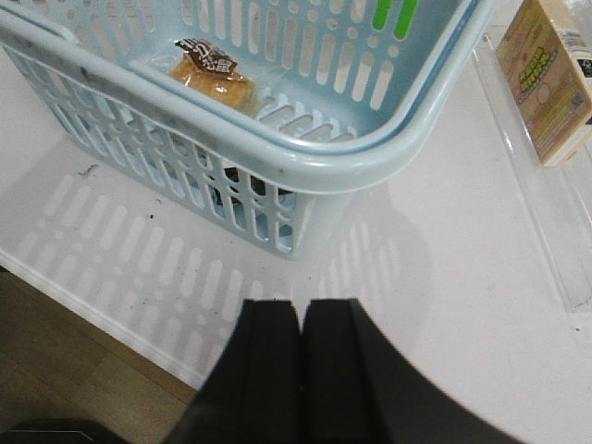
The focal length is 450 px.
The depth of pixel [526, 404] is 33 cm.
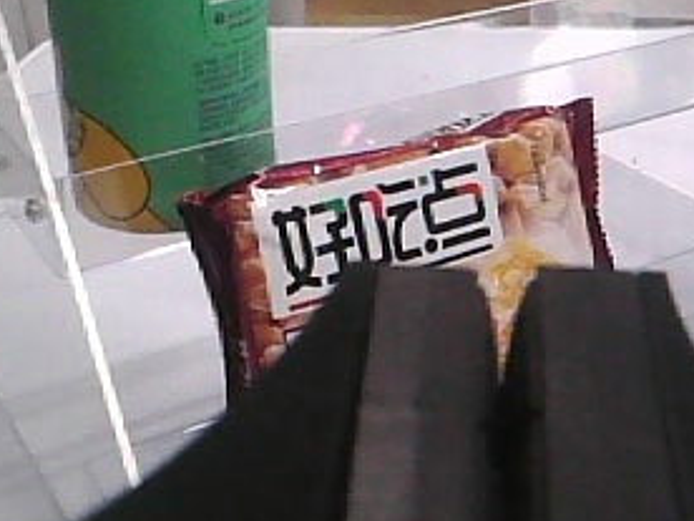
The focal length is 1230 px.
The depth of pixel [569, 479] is 8 cm.
